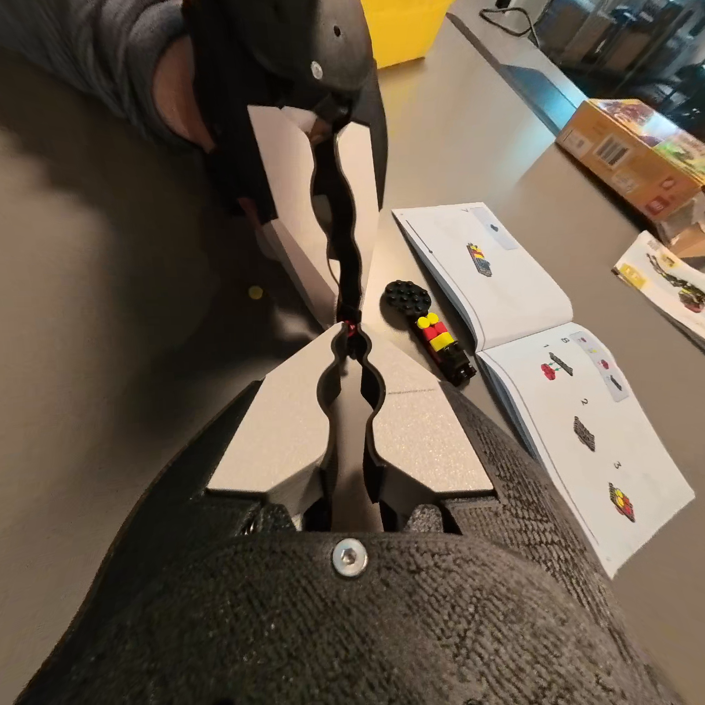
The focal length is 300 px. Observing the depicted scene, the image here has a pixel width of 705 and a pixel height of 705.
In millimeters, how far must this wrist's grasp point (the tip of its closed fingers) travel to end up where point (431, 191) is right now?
185

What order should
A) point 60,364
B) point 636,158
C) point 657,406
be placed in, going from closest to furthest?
point 60,364, point 657,406, point 636,158

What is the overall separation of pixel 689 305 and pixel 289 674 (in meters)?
0.420

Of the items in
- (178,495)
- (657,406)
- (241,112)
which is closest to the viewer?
(178,495)

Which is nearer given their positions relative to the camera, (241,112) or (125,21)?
(241,112)

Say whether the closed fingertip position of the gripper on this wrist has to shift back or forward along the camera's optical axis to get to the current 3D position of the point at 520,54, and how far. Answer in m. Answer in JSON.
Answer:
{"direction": "forward", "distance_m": 0.333}

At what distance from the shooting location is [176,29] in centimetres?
13.9

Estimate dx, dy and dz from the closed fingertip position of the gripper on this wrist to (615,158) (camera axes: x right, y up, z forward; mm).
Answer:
(297, 205, 180)

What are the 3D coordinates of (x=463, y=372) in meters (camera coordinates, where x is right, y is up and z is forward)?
(0.066, -0.012, 0.177)

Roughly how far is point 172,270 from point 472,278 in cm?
19.5

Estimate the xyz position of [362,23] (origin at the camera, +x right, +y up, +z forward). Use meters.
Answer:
(0.005, 0.150, 0.135)

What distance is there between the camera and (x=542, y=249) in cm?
27.0

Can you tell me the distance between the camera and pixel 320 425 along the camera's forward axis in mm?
81

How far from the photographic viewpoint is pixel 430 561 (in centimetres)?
5.0

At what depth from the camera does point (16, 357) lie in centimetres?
13.2

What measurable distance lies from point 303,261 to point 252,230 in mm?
82

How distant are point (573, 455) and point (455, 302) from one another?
11.8 cm

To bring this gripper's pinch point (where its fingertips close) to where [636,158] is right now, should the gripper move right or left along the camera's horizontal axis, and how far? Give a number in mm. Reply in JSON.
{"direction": "right", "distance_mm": 308}

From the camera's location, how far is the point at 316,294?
147 mm

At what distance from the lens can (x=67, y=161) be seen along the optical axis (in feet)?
0.593

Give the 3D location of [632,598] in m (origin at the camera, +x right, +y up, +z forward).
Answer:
(0.148, -0.130, 0.156)

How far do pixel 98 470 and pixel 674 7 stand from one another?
16.562ft

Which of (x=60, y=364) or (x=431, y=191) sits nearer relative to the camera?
(x=60, y=364)

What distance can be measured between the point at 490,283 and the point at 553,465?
0.413 ft

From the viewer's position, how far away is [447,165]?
28.9 centimetres

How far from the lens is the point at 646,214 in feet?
1.077

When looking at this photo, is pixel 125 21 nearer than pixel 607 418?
Yes
